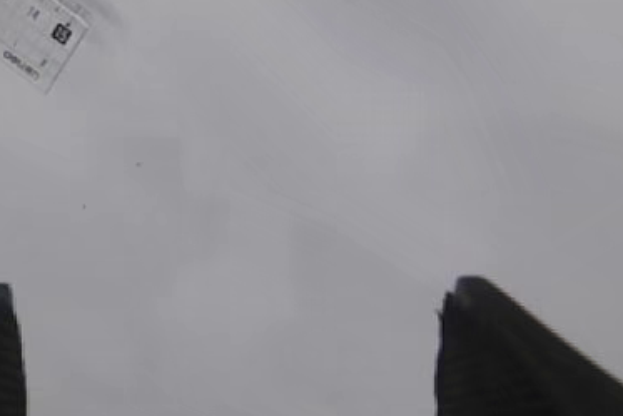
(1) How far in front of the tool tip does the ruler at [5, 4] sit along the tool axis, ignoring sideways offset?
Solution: 13.4 centimeters forward.
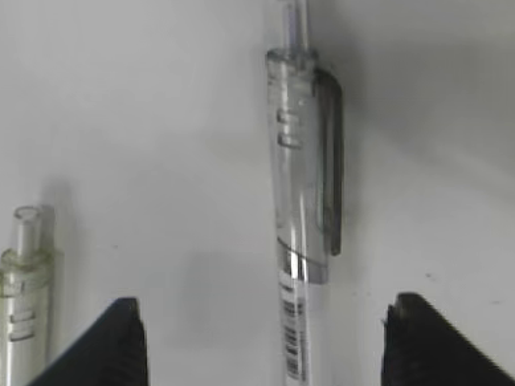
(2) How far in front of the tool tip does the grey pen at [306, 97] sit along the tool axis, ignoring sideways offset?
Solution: 2.6 centimeters forward.
